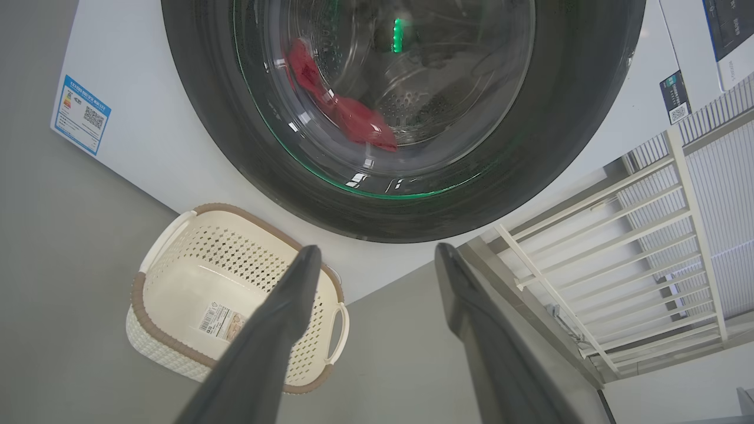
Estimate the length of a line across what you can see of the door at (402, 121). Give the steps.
Real span ≈ 48.3 cm
Edge pixels: (201, 121), (601, 121)
Span in pixels = 601 − 201 = 400 px
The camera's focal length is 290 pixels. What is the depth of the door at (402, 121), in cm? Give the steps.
Depth = focal length × real span ÷ span in pixels = 290 × 48.3 ÷ 400 = 35.0 cm
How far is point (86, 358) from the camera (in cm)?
35.8
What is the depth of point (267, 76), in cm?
36.1
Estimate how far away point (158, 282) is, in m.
0.459
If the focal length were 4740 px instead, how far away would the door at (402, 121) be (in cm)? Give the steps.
Depth = focal length × real span ÷ span in pixels = 4740 × 48.3 ÷ 400 = 572.4 cm
